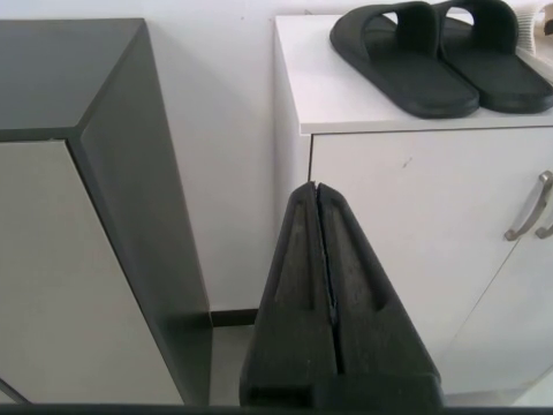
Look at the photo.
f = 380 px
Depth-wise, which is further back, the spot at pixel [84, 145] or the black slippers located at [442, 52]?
the black slippers located at [442, 52]
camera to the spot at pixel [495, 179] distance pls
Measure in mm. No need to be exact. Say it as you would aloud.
three hundred ninety-one millimetres
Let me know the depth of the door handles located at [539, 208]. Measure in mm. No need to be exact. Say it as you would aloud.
four hundred fourteen millimetres
